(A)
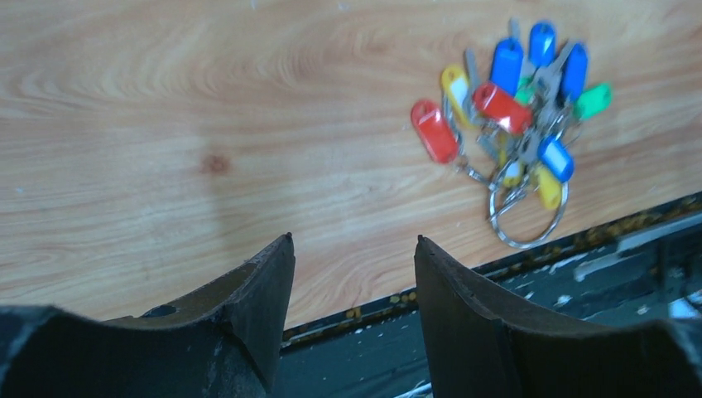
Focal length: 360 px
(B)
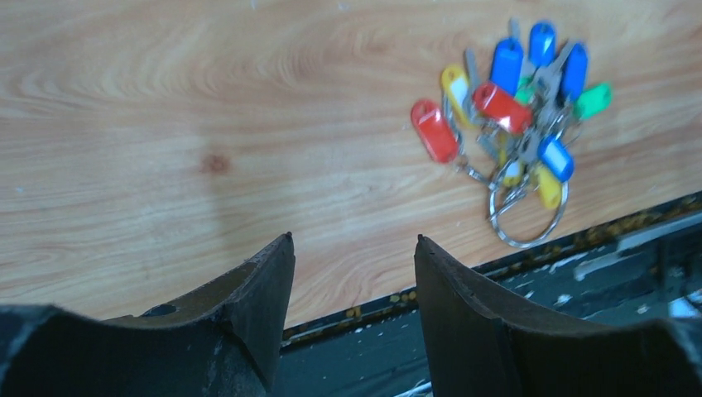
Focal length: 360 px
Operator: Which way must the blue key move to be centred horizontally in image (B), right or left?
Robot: left
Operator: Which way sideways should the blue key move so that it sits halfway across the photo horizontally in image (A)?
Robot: left
